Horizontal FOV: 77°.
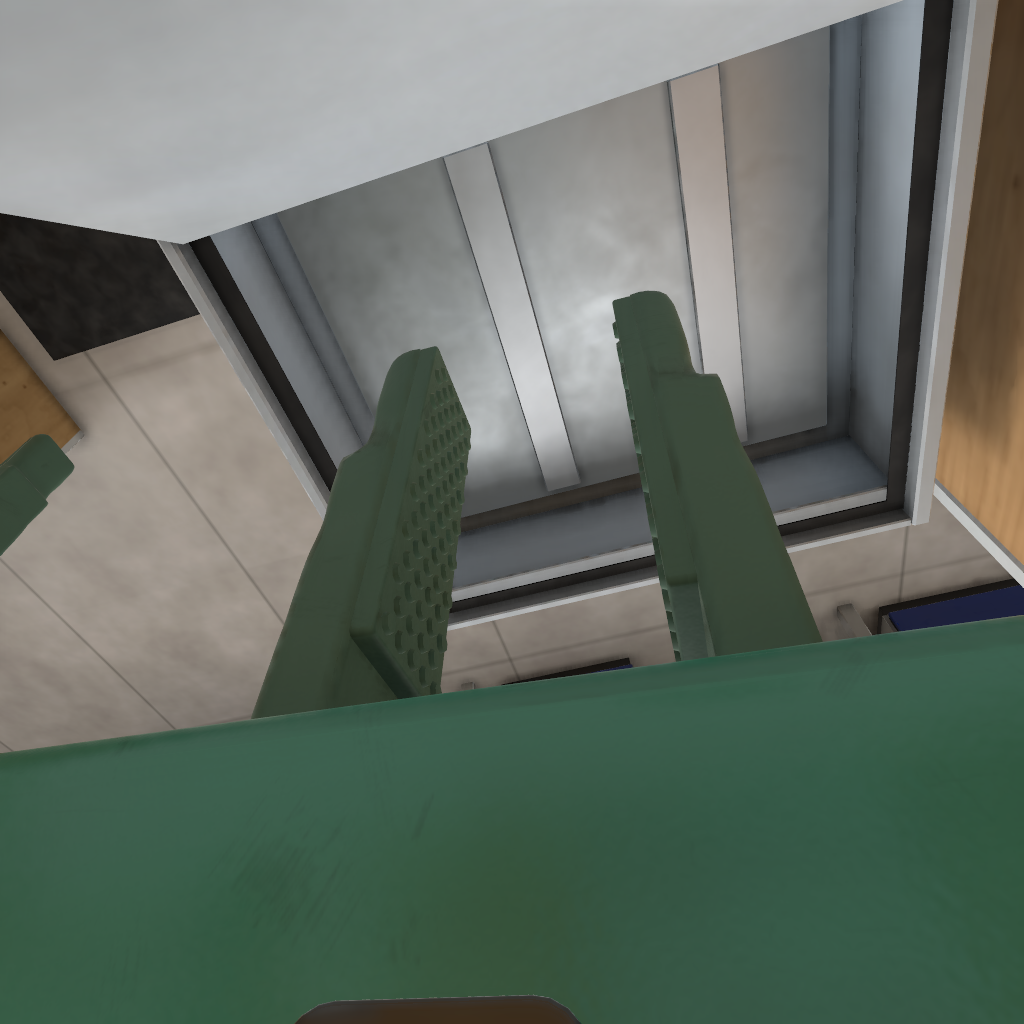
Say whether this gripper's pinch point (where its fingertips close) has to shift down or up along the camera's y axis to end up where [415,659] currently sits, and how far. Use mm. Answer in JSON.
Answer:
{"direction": "down", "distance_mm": 58}

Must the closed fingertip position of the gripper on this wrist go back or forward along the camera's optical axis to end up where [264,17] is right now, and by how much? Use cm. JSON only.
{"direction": "forward", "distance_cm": 3.3}

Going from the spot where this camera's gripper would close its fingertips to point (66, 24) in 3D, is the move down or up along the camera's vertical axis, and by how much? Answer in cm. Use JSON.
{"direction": "up", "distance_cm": 7.8}

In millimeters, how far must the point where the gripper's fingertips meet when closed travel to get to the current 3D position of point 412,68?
158

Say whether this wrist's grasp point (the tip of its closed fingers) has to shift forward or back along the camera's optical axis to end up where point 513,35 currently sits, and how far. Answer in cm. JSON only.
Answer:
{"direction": "forward", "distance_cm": 8.9}

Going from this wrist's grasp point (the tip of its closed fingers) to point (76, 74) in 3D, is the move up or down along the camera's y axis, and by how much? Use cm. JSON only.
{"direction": "up", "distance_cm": 8.1}

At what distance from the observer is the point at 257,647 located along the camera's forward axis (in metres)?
1.990

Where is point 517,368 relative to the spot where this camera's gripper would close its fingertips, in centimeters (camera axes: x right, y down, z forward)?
(0.0, -8.8, 42.3)

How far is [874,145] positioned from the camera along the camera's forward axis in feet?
1.516

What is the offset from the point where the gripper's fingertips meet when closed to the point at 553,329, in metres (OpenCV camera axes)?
(0.030, -0.119, 0.410)

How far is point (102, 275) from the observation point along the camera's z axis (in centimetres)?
131.0

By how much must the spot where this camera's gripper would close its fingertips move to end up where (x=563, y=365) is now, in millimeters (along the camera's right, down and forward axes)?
(40, -92, 431)

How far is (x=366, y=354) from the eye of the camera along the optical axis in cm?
56.0

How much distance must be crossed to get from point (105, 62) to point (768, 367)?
53.0 cm

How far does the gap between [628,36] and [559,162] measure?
0.224m

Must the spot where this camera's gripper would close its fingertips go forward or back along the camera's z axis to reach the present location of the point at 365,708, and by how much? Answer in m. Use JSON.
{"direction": "back", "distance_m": 0.086}

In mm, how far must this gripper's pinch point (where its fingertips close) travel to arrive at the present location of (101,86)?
155

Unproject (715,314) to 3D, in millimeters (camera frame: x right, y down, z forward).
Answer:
(171, -166, 541)

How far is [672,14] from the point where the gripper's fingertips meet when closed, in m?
0.202

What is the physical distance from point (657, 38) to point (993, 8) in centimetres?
19.7
